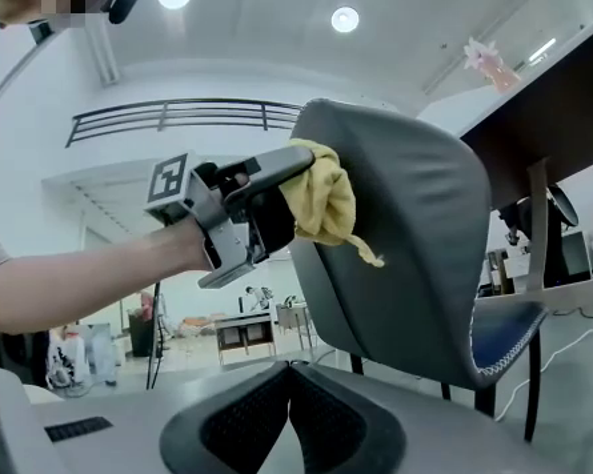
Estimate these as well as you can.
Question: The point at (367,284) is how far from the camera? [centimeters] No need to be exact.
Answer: 26 cm

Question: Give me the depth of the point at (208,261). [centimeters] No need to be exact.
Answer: 21 cm

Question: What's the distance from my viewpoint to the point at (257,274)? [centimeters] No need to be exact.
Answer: 727 cm

